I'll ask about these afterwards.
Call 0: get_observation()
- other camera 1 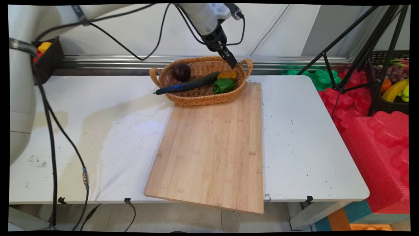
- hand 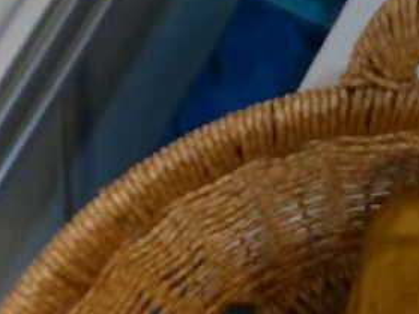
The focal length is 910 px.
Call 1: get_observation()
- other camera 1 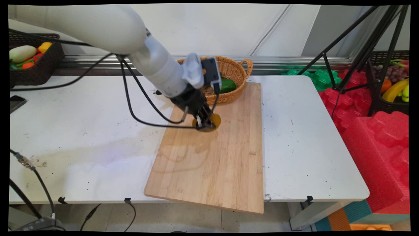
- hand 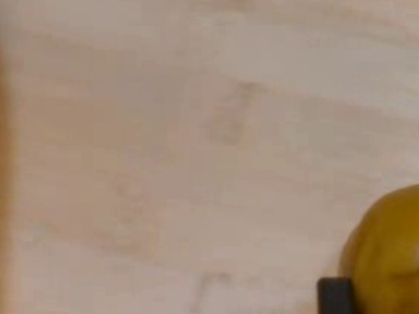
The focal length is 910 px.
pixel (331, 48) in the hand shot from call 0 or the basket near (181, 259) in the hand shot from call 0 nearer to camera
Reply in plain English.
The nearer to the camera, of pixel (331, 48) in the hand shot from call 0 and the basket near (181, 259) in the hand shot from call 0, is the basket near (181, 259) in the hand shot from call 0.
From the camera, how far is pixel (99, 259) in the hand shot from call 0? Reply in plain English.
The distance between the camera and pixel (99, 259) in the hand shot from call 0 comes out to 279 mm.
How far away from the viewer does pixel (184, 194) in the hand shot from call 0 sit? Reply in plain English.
The z-distance from the camera to pixel (184, 194) in the hand shot from call 0 is 283 mm.
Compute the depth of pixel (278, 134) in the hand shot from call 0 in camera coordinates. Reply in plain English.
Pixel (278, 134) in the hand shot from call 0 has a depth from the camera of 275 mm.
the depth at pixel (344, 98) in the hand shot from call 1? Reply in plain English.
From the lens, pixel (344, 98) in the hand shot from call 1 is about 321 mm away.
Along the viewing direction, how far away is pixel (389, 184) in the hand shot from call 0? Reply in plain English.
The camera is separated from pixel (389, 184) in the hand shot from call 0 by 293 mm.
